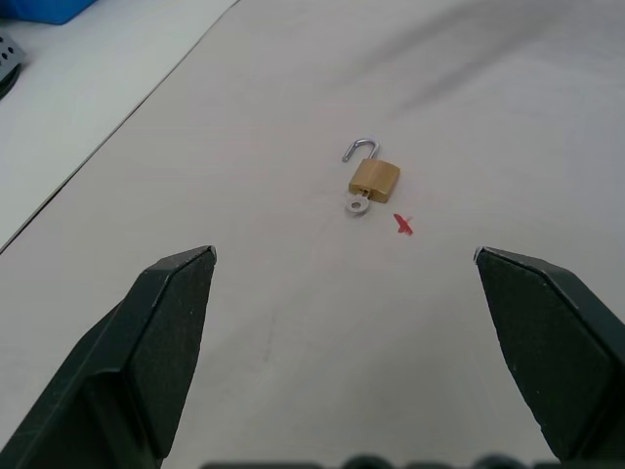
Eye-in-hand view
1. What's nearer the camera in this picture, the point at x=455, y=21 or the brass padlock at pixel x=374, y=177?
brass padlock at pixel x=374, y=177
2. distance from camera to the point at x=506, y=285? Give it in inches. Number only.
3.5
3. Which is closest to the camera between the key at pixel x=357, y=203 and the point at x=329, y=337?
point at x=329, y=337
4. From where this photo was taken, how far away is the point at x=314, y=263? Give it in inches. Number only.
7.9
5. Say how far the brass padlock at pixel x=374, y=177 is from the key at pixel x=357, y=203. Give it in inches. Number only.
0.7
